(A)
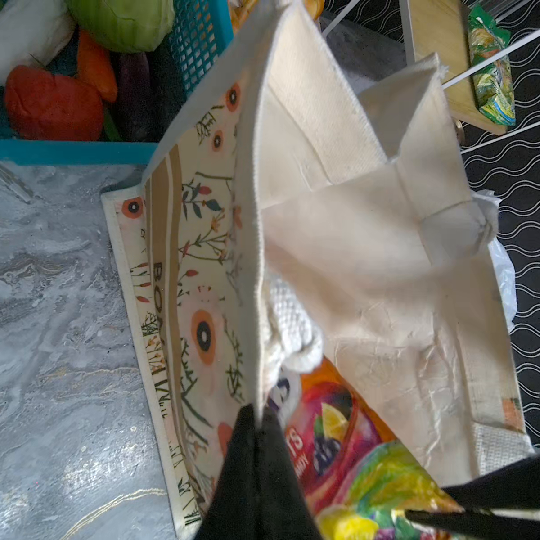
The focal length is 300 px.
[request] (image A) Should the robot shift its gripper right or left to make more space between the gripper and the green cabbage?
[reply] right
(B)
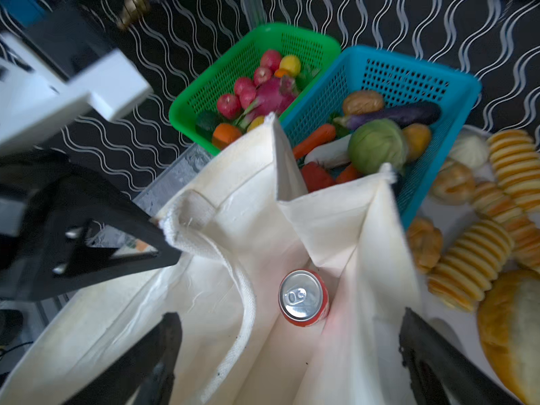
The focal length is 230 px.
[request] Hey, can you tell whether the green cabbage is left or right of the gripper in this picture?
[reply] right
